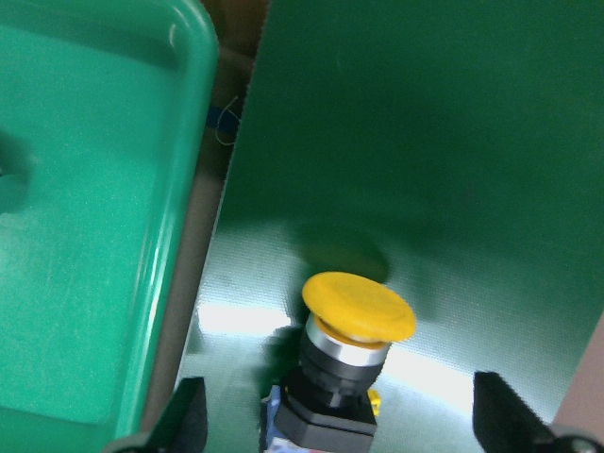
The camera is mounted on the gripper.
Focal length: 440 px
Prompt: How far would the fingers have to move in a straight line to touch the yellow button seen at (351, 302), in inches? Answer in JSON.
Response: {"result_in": 1.5}

